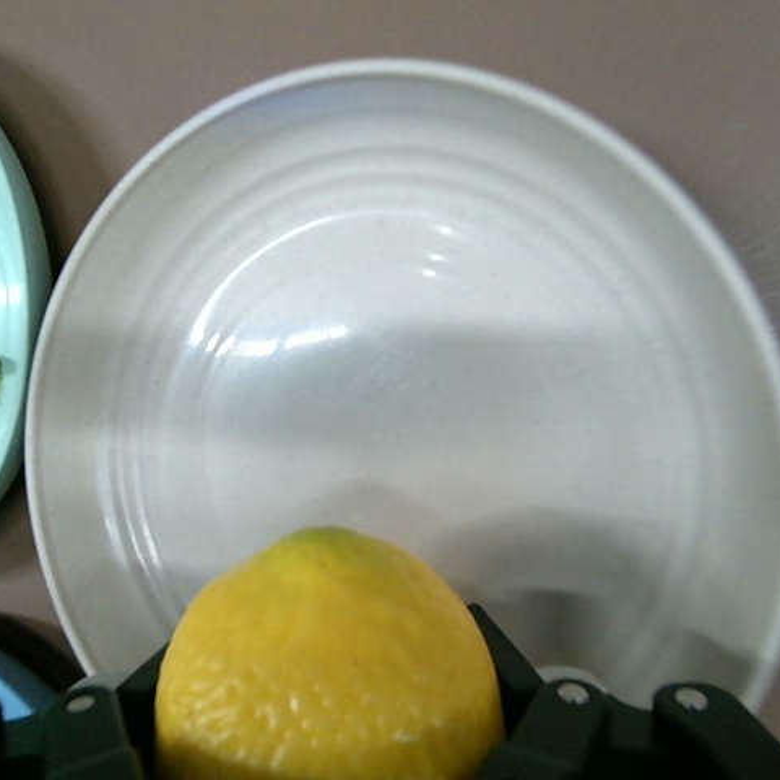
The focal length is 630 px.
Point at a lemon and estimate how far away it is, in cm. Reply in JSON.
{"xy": [327, 658], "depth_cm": 10.2}
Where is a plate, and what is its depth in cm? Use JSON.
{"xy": [392, 299], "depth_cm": 17.0}
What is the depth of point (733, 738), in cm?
9.3
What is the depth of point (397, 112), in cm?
15.3
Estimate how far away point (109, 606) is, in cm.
19.7
